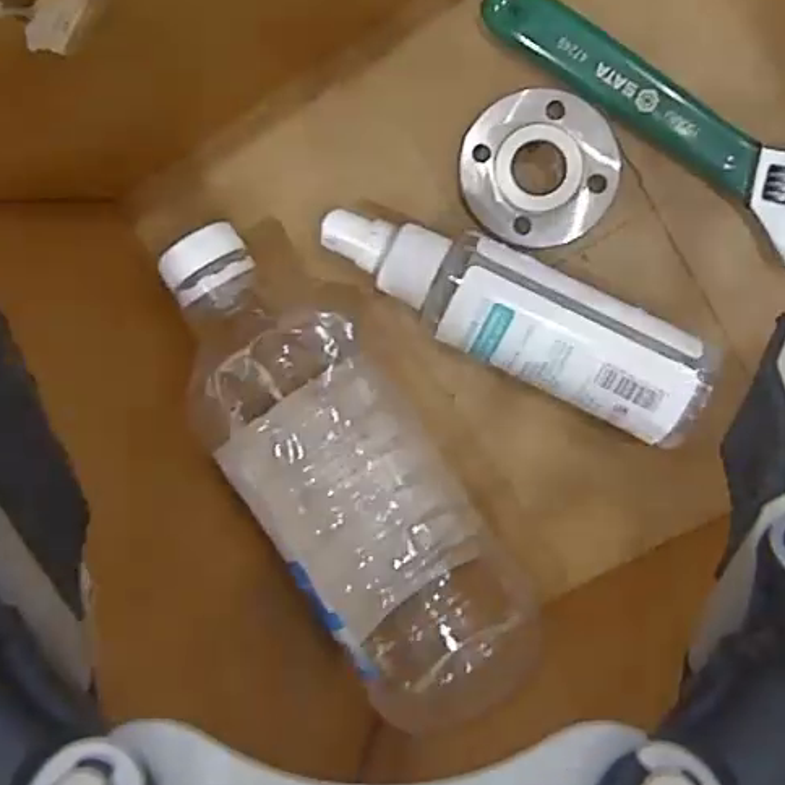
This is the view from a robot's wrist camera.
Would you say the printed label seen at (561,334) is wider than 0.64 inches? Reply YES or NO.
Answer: YES
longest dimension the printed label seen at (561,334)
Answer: 3.3 inches
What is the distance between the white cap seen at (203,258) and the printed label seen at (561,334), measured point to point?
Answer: 4.9 inches
